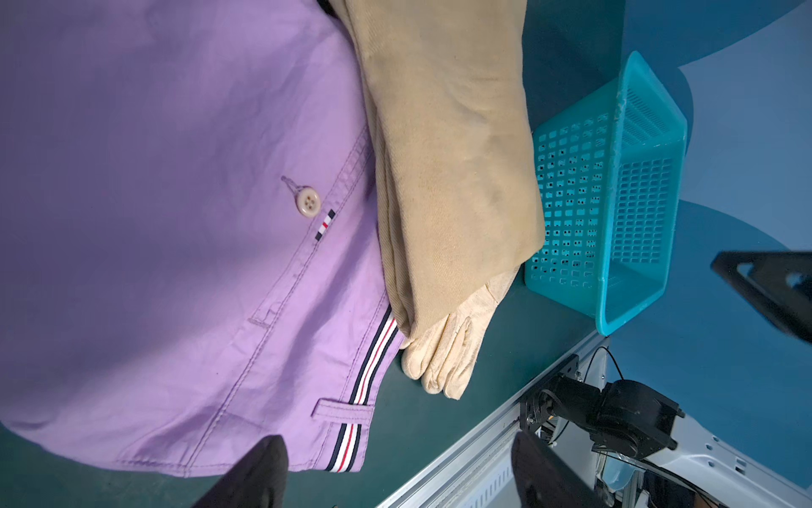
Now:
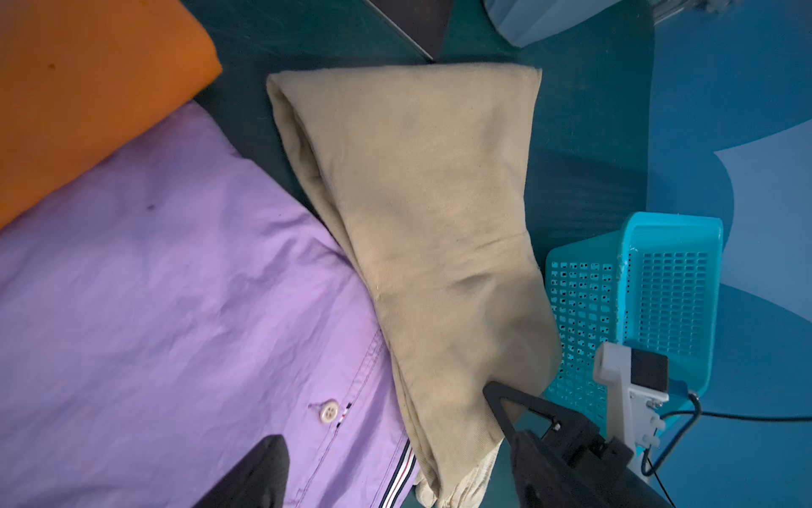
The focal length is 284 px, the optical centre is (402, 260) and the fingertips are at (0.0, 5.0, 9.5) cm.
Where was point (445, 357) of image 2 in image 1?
[439, 170]
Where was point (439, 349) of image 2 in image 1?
[435, 156]
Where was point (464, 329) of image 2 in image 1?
[460, 157]
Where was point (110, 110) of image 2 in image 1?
out of view
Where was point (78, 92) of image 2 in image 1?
out of view
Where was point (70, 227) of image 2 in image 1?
out of view
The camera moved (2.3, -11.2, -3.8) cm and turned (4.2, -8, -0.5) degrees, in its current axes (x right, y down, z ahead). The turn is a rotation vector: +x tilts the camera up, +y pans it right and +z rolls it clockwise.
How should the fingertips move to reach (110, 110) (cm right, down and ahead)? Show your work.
Same point in image 1: out of view, so can't triangulate
Depth by eye: about 13.7 cm
Right of the camera: about -14.1 cm
Down from the camera: about -6.8 cm
From the fingertips = (right, down, depth) - fingertips = (-14.1, -6.8, 13.7) - (0.0, 5.0, 9.5) = (-14.1, -11.8, 4.2) cm
Between the fingers? no
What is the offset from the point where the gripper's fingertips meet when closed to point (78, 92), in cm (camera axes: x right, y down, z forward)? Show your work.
Same point in image 1: out of view, so can't triangulate
Depth by eye: about 12.9 cm
Right of the camera: about -14.7 cm
Down from the camera: about -7.2 cm
From the fingertips = (right, down, depth) - fingertips = (-14.7, -7.2, 12.9) - (0.0, 5.0, 9.5) = (-14.7, -12.2, 3.4) cm
Between the fingers? no
